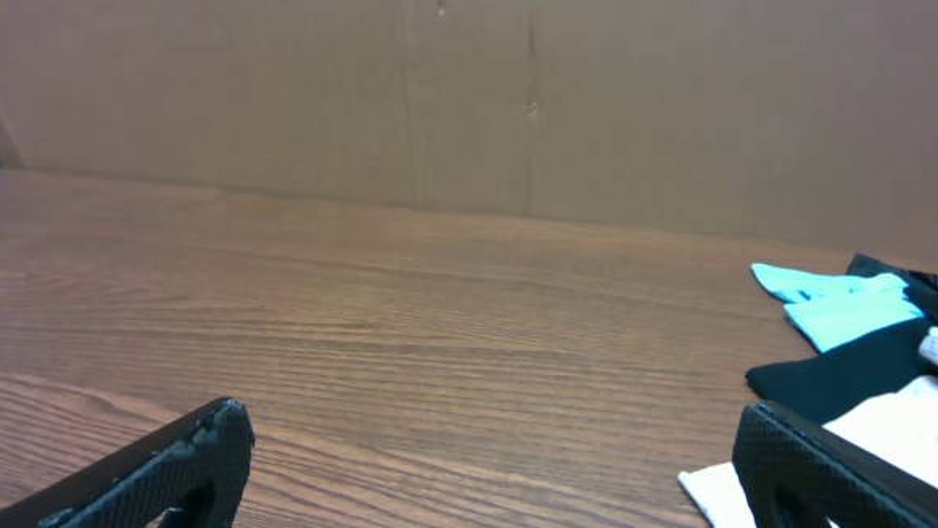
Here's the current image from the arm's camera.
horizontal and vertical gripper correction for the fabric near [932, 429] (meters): right 0.260, then down 0.161
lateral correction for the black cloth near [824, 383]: right
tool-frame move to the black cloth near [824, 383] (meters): right 0.227, then down 0.170, then forward 0.212
